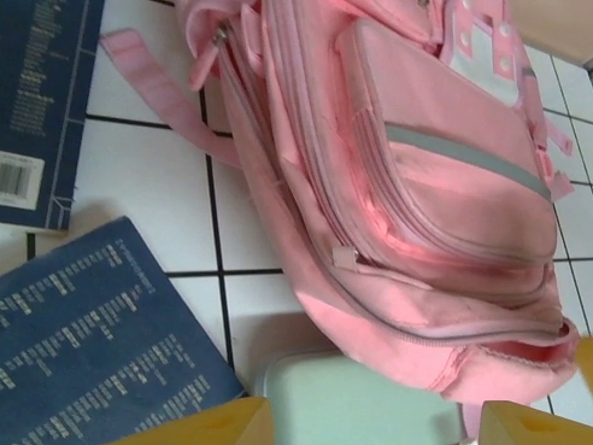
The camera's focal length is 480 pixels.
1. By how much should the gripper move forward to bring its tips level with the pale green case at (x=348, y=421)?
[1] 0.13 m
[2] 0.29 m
1
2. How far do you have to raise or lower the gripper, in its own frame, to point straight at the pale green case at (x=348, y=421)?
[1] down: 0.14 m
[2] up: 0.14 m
1
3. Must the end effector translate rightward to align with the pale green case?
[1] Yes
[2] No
2
